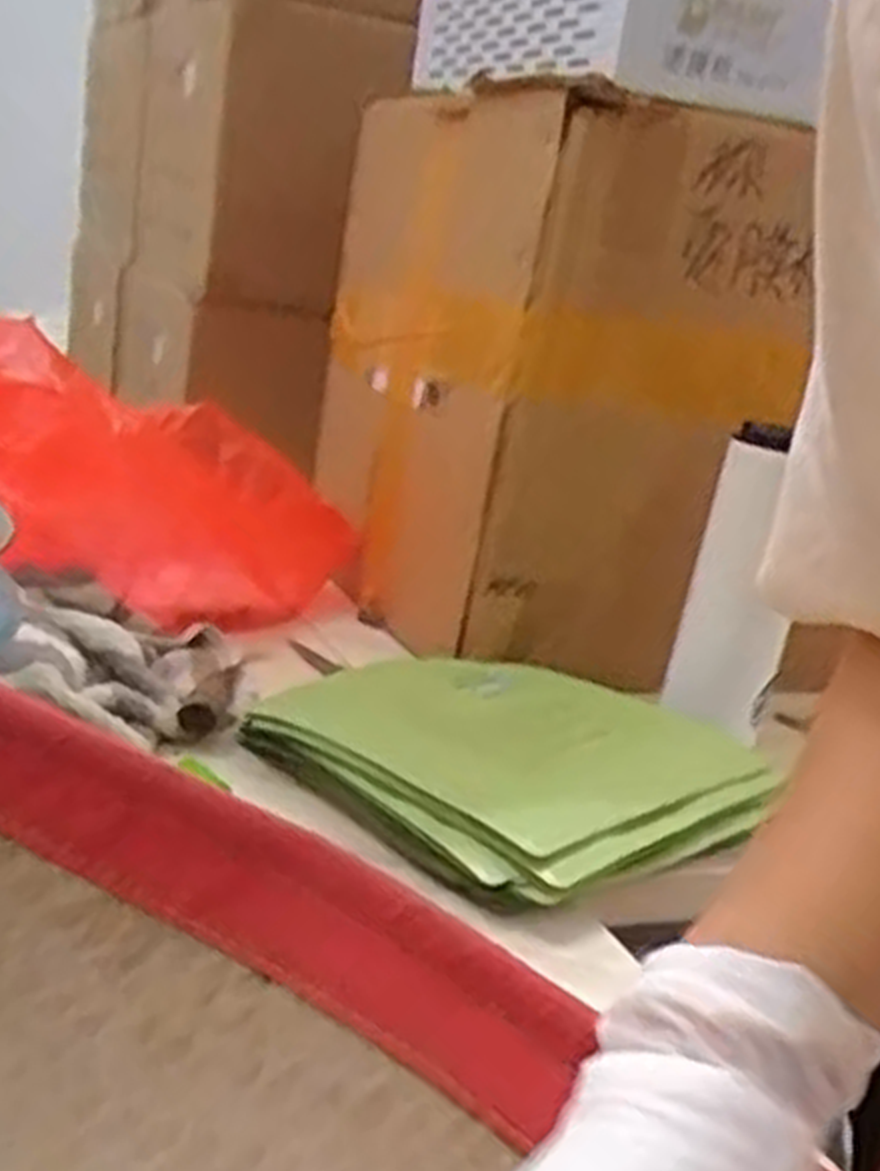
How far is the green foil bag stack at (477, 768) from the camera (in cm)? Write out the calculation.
Endpoints: (258, 702), (741, 841)
Physical size ~ 30.0 cm
Size in the image = sqrt((741 - 258)**2 + (841 - 702)**2) = 503 px
Focal length ~ 1320 px
Depth = focal length * physical size / size in the image = 1320 * 30.0 / 503 = 78.7 cm
